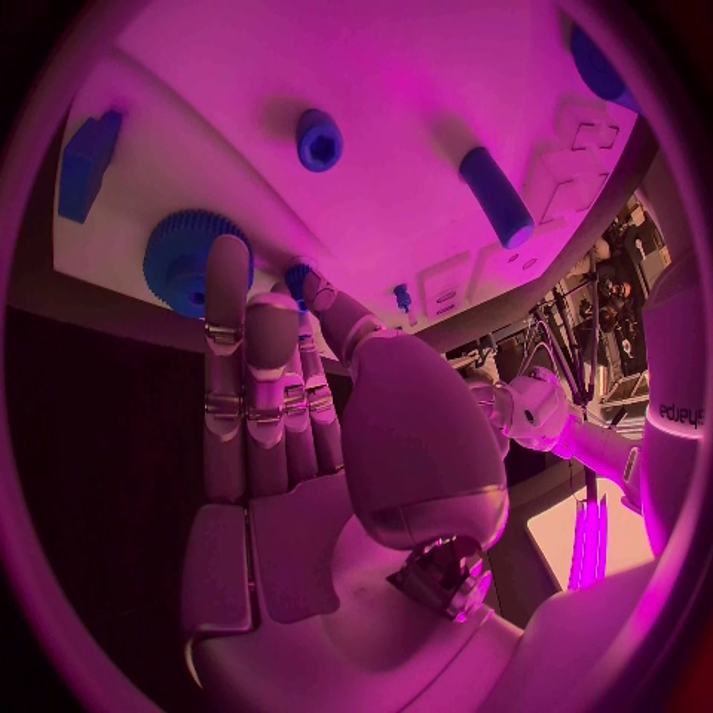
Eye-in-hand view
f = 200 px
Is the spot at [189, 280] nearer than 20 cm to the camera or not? Yes.
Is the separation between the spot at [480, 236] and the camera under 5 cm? No.
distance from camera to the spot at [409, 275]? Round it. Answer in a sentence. Along the camera's viewing axis, the spot at [409, 275] is 17 cm out.
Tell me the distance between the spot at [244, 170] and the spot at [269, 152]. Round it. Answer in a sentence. A string stretched from the spot at [244, 170] to the spot at [269, 152] would measure 2 cm.
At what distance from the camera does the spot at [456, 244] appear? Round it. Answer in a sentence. In this image, the depth of the spot at [456, 244] is roughly 14 cm.
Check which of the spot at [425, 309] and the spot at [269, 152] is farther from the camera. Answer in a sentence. Comparing the spot at [269, 152] and the spot at [425, 309], the more distant object is the spot at [425, 309].
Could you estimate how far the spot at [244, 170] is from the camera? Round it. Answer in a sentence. From the lens, the spot at [244, 170] is about 6 cm away.
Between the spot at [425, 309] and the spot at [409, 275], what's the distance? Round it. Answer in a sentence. The spot at [409, 275] lies at a distance from the spot at [425, 309] of about 8 cm.
